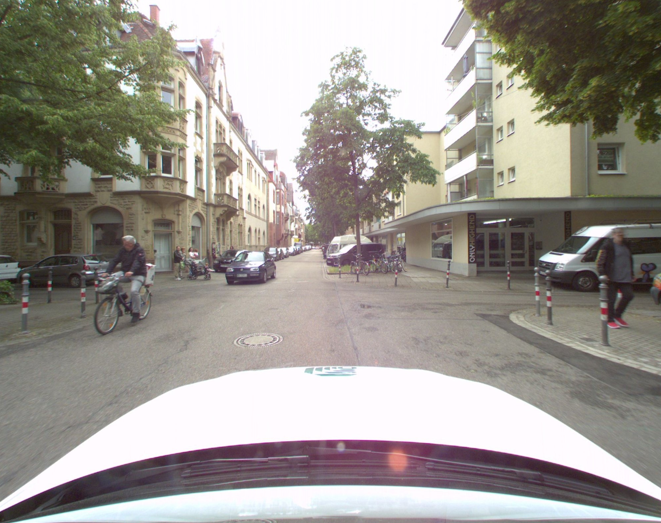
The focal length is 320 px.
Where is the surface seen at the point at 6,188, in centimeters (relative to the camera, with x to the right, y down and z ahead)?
(-1875, -418, 1812)

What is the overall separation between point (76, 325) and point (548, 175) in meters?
19.2

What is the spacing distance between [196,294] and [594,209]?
17122mm

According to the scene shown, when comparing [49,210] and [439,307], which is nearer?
[439,307]

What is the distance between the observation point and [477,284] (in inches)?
504

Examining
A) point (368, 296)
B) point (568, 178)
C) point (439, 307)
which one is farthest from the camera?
point (568, 178)

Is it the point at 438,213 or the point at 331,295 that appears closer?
the point at 331,295

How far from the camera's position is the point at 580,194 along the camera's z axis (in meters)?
13.5

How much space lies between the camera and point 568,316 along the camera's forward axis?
667cm

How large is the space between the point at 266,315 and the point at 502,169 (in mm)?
18814

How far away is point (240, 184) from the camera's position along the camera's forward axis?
3191 cm

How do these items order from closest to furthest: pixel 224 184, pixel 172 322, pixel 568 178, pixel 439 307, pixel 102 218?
pixel 172 322
pixel 439 307
pixel 568 178
pixel 102 218
pixel 224 184

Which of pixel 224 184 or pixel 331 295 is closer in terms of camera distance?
pixel 331 295

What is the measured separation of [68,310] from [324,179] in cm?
1726

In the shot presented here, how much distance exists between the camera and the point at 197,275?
1647 cm

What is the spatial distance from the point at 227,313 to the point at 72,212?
16.7 m

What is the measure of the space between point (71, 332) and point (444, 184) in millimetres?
29425

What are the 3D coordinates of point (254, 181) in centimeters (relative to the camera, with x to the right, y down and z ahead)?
(-928, -958, 3825)

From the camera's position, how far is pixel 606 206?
1380cm

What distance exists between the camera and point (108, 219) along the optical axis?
17.8 metres

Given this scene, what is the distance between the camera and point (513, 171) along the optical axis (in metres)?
19.0

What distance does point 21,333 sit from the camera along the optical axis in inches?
222

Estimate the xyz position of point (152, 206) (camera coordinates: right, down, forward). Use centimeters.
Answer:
(-1000, -308, 1772)
